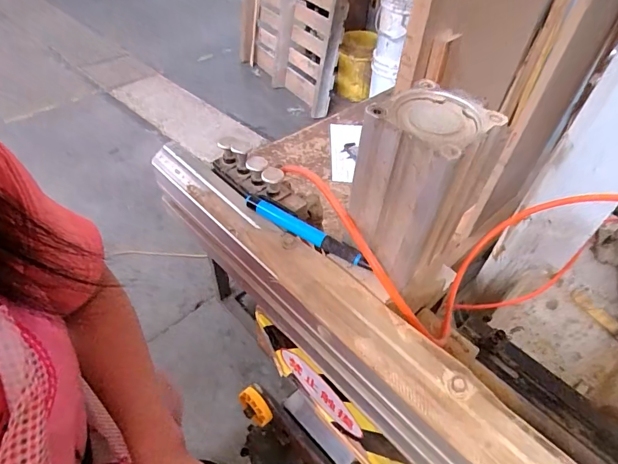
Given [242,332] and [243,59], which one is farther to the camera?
[243,59]

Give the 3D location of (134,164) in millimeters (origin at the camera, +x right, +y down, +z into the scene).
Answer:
(-778, -303, 1797)

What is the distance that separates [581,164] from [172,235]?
4.927 ft

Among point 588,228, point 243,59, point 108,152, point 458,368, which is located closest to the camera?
point 458,368

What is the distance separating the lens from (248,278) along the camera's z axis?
0.361 metres

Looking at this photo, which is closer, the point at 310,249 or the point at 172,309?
the point at 310,249

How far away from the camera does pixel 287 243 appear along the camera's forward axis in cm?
31.6

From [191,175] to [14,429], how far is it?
22.7 cm

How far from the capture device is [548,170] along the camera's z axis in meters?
0.713

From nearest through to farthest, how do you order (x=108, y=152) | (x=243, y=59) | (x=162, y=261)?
1. (x=162, y=261)
2. (x=108, y=152)
3. (x=243, y=59)

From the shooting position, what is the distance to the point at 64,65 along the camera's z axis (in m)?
1.949

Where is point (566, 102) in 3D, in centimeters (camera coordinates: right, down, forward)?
(60.8, -30.6, 95.1)

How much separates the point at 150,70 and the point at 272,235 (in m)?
1.984

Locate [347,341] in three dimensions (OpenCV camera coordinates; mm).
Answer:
(26, 75, 275)

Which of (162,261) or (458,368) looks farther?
(162,261)

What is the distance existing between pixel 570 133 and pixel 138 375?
0.742 m

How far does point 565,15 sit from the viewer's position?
674 mm

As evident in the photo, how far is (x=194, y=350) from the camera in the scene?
1513mm

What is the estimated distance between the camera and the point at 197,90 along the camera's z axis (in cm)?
221.0

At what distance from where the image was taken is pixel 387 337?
272mm

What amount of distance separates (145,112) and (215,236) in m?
1.829

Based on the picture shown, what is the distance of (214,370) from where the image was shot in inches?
58.17

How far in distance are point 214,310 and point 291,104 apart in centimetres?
125.1
